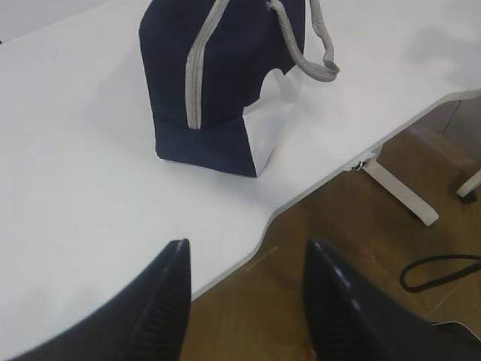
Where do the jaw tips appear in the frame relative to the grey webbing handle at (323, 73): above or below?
In the frame, the jaw tips are below the grey webbing handle at (323, 73).
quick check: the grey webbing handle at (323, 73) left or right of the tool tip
Should be right.
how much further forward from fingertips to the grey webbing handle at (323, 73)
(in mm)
About 309 mm along the axis.
